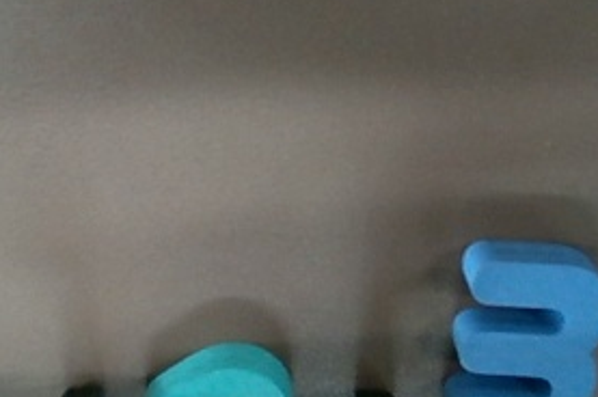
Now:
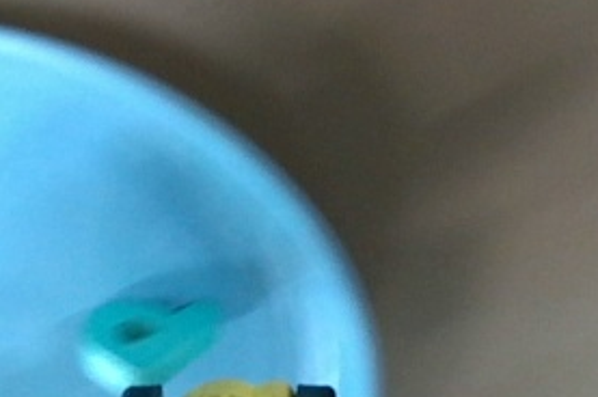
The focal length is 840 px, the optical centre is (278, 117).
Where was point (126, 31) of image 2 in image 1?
out of view
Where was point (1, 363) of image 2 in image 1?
out of view
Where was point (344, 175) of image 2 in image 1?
out of view
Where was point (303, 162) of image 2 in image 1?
out of view
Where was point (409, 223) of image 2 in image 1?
out of view
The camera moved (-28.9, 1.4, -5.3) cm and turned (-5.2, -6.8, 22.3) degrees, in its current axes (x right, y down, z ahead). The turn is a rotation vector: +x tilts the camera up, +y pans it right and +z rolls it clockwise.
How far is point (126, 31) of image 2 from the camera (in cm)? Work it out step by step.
Same point in image 1: out of view, so can't triangulate
Estimated depth ≈ 18.0 cm
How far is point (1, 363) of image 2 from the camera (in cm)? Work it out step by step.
Same point in image 1: out of view, so can't triangulate
Estimated depth ≈ 21.1 cm
